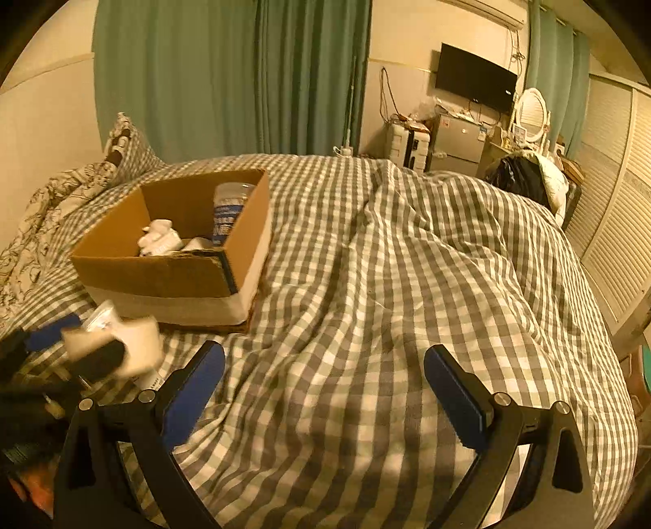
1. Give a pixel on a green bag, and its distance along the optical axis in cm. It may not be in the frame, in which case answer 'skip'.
skip
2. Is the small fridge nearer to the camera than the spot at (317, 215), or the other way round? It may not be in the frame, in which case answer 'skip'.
The spot at (317, 215).
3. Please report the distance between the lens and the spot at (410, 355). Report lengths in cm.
16.4 cm.
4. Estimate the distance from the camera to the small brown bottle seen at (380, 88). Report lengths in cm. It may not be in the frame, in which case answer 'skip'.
skip
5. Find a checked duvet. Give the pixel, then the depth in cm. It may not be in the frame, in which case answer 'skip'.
(407, 264), 30.3 cm
